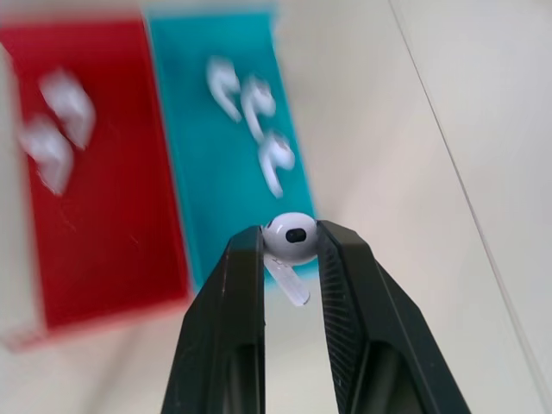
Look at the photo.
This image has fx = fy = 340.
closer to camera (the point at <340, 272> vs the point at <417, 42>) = point at <340, 272>
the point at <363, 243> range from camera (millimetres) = 77
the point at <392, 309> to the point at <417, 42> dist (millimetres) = 260
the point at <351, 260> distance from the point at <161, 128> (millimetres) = 146
